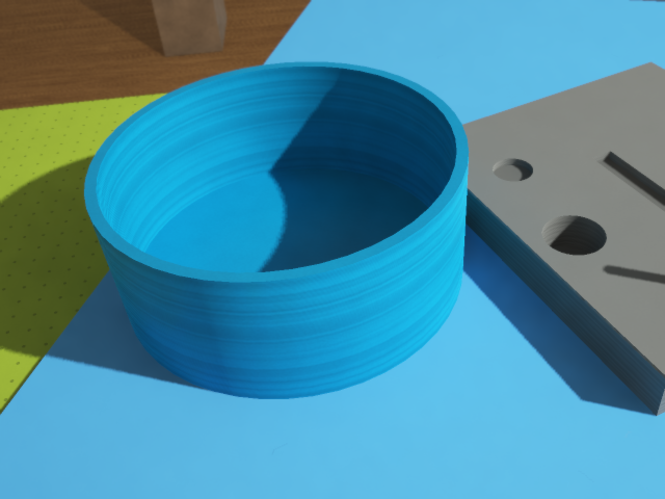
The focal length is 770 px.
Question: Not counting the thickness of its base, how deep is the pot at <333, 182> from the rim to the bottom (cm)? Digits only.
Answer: 5.0

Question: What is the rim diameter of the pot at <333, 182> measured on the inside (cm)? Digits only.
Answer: 12.5

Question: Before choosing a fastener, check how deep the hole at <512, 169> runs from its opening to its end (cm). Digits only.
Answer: 0.3

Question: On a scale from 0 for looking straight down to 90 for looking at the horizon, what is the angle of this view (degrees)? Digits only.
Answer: 50

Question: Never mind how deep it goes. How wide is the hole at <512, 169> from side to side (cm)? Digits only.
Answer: 1.6

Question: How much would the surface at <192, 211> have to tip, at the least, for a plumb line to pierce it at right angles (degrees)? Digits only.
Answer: 0

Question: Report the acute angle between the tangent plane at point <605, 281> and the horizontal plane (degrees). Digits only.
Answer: 0

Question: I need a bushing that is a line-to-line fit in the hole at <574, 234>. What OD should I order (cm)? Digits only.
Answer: 2.2

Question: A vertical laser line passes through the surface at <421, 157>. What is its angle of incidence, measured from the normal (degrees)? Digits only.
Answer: 89

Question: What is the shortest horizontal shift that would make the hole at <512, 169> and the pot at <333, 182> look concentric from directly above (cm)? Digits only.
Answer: 9.5

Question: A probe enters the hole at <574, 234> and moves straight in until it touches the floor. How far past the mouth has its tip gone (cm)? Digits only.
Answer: 1.5

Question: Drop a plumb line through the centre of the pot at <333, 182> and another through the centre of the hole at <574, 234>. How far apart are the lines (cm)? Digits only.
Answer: 10.5

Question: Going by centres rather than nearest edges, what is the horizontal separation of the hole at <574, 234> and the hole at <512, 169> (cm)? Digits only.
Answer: 4.5

